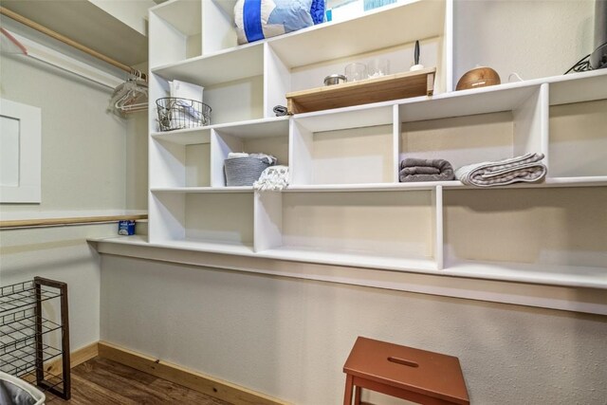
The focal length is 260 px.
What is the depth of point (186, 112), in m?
1.489
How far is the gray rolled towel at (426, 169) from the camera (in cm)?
99.9
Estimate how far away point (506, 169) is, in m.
0.826
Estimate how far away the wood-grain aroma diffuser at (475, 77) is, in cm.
94.6
